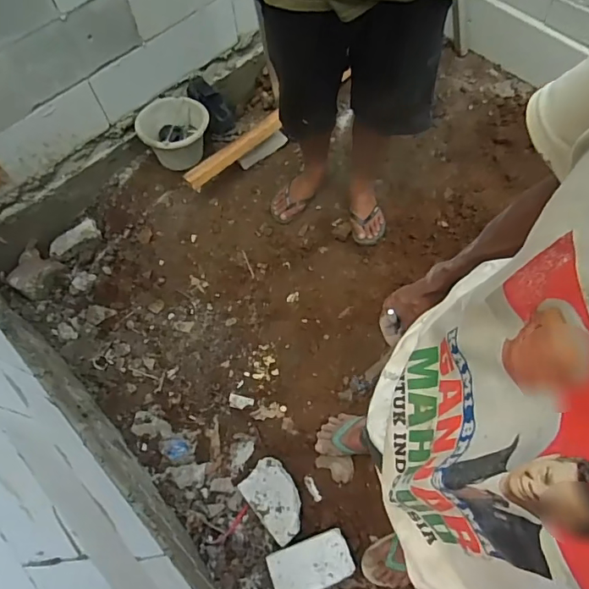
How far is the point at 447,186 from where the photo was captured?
1681 millimetres

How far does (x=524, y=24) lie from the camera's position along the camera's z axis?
174.1cm

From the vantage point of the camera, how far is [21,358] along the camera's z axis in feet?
4.450

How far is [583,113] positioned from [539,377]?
201 mm

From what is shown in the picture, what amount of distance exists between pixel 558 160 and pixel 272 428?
1.240 meters

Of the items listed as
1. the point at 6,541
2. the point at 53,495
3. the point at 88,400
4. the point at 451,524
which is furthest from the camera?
the point at 88,400

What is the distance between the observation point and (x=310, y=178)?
1712 mm

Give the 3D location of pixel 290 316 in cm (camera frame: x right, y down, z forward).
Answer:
(-1.3, 7.2, 163.3)

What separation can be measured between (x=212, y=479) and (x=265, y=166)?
1.103 meters

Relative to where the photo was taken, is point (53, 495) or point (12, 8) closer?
point (53, 495)

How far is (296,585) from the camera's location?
1.179m

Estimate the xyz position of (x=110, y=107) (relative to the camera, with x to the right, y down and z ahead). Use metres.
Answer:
(-0.657, -0.666, 1.764)

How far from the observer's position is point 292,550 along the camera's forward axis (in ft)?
3.955

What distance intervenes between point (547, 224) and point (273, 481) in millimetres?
1184

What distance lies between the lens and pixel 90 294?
177.7cm

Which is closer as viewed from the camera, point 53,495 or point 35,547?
point 35,547

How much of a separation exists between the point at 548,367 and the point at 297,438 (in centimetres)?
123.7

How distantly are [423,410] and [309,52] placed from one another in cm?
101.2

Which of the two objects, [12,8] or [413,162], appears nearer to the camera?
[12,8]

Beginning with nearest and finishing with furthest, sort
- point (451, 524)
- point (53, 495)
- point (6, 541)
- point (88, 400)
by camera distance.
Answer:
point (451, 524) < point (6, 541) < point (53, 495) < point (88, 400)

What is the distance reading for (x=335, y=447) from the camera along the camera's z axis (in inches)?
55.50

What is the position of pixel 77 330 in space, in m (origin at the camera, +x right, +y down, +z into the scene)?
(-0.766, 0.127, 1.737)

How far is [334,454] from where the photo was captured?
4.608 ft
